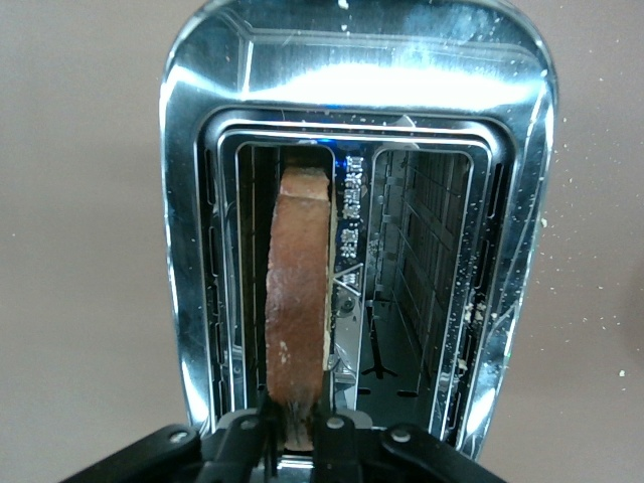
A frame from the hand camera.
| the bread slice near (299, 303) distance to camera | 11.9 cm |
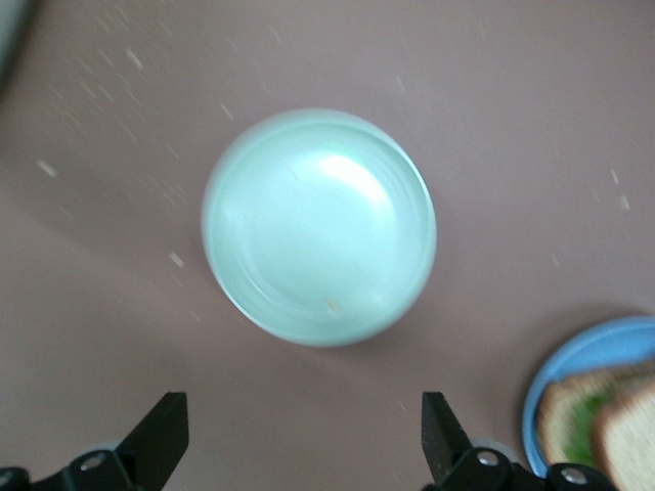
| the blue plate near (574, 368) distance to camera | 36.1 cm |
